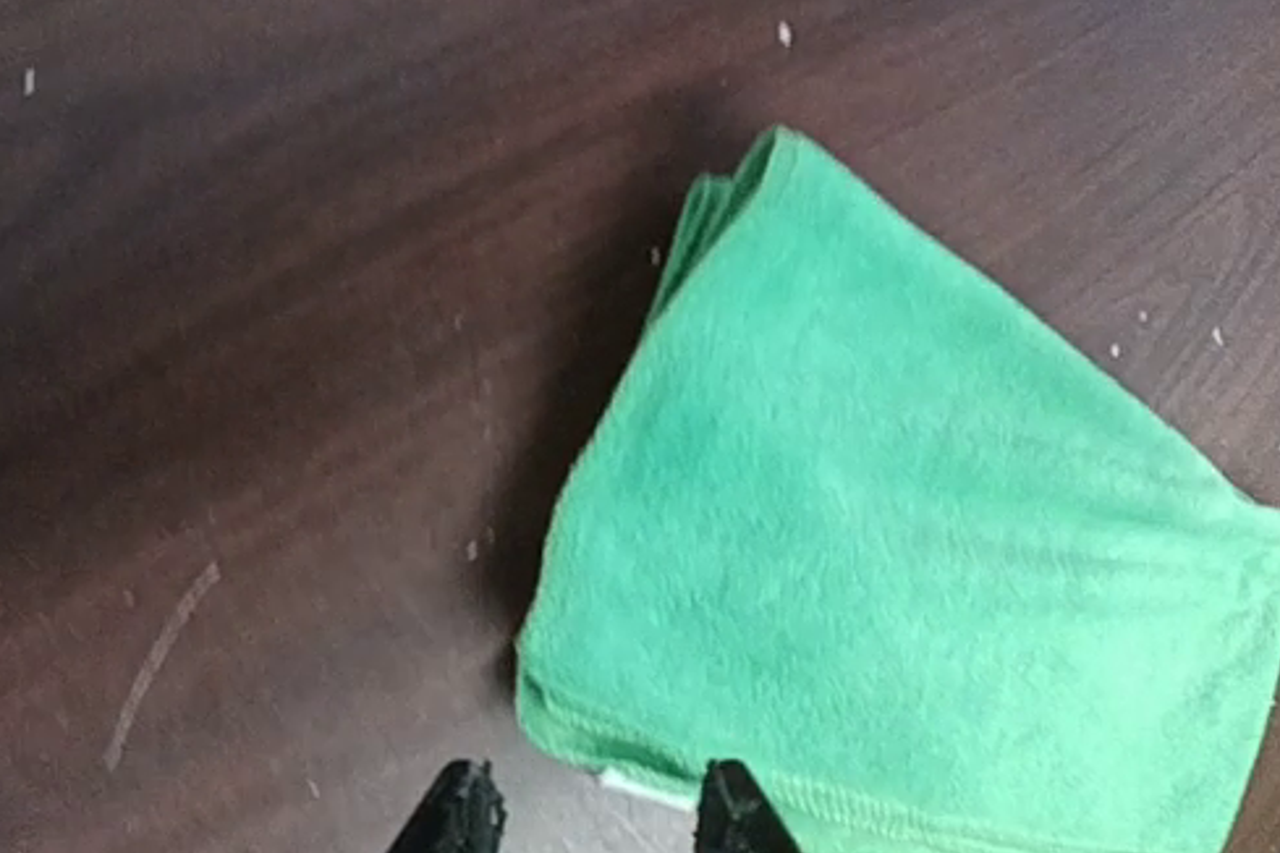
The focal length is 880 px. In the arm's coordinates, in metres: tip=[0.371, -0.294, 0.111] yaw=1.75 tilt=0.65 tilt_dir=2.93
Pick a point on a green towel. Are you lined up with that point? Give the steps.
Green towel: at (880, 553)
Where the gripper would land if lowered straight down: (468, 653)
Gap right in the image ≈ 0.096 m
Gap up in the image ≈ 0.021 m
Image right, in the arm's axes = (cos(yaw), sin(yaw)) = (cos(1.75), sin(1.75)) = (-0.178, 0.984)
Image up, in the arm's axes = (-sin(yaw), cos(yaw)) = (-0.984, -0.178)
Move = gap right × image right + gap up × image up = 0.096 × (-0.178, 0.984) + 0.021 × (-0.984, -0.178) = (-0.038, 0.091) m
New position = tip + move = (0.371, -0.294) + (-0.038, 0.091) = (0.333, -0.203) m
Distance to move = √((-0.038)² + 0.091²) = 0.099 m
Lined up (within 0.02 m)? 0.099 ≥ 0.02, so no
